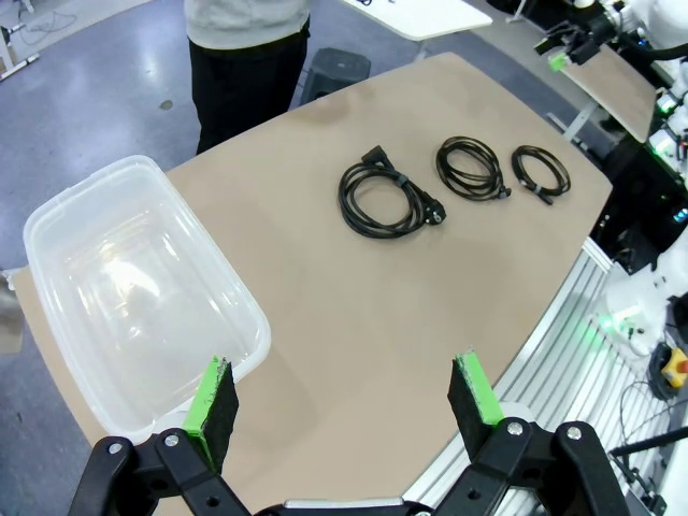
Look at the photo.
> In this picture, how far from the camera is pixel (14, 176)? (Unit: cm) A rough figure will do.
About 150 centimetres.
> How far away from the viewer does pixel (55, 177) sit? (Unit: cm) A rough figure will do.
About 155 centimetres.
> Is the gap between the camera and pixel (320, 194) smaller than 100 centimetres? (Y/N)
Y.
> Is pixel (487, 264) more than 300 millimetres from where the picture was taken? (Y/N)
Y.
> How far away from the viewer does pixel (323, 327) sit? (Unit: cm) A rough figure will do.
About 53 centimetres.
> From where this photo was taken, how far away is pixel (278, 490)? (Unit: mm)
About 412 millimetres.
